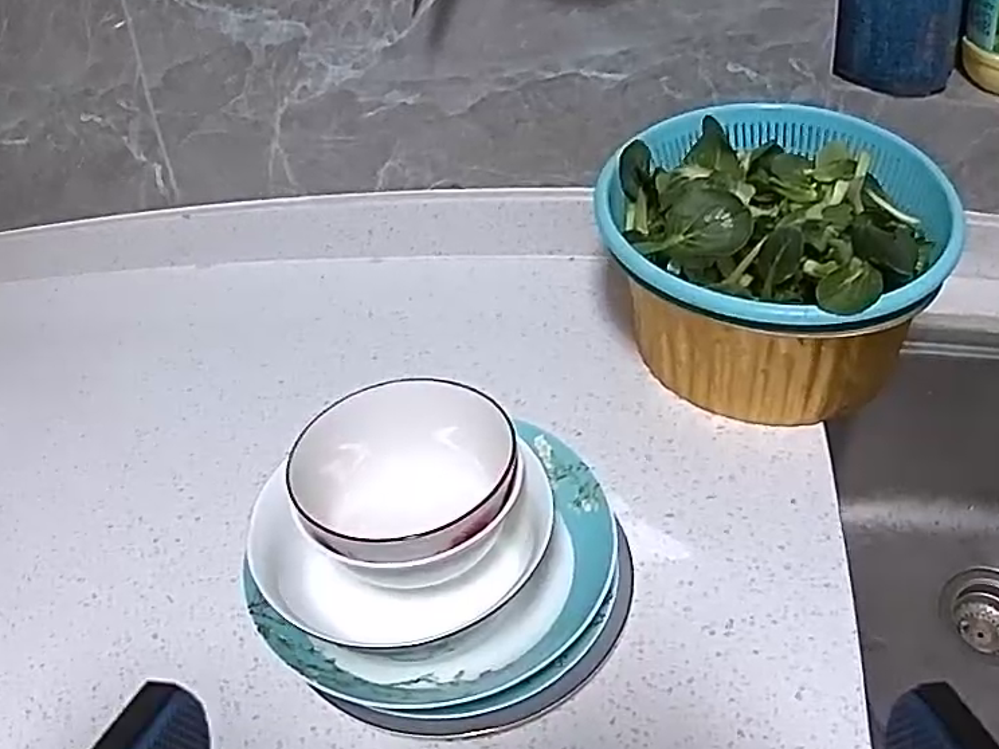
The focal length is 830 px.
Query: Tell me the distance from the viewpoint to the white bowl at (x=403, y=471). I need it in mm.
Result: Depth: 432 millimeters.
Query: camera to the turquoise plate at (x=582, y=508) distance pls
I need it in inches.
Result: Depth: 18.1 inches.
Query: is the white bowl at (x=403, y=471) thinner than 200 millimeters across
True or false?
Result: true
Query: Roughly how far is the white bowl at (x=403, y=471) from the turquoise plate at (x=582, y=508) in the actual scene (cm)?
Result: About 10.2 centimeters apart.
